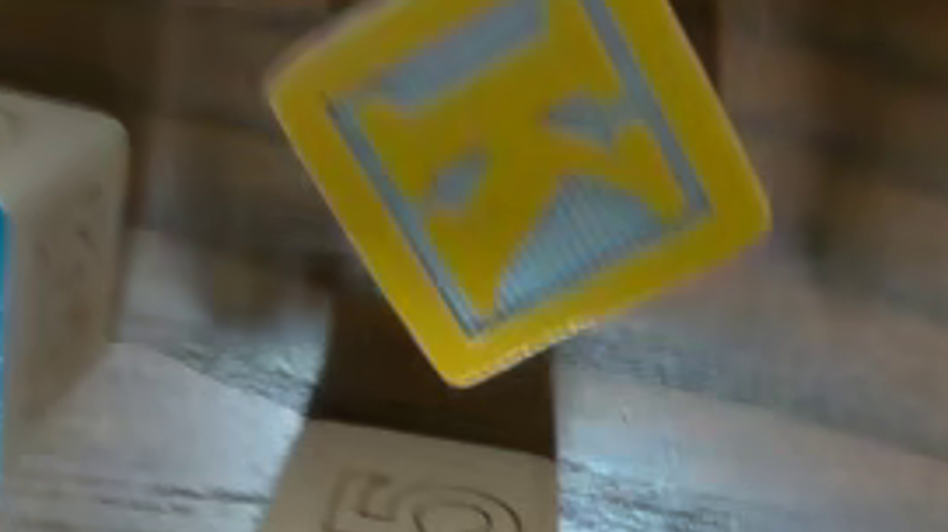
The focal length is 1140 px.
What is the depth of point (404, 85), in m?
0.086
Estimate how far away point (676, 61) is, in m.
0.084
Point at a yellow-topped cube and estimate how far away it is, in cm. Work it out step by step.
Pixel: (494, 106)
Opposite edges: (350, 234), (689, 46)
Size in the image = √((689 - 350)² + (234 - 46)²) = 388 px
Real size ≈ 3.0 cm
Depth = focal length · real size / size in the image = 1140 · 3.0 / 388 = 8.8 cm
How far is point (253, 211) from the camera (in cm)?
12.3
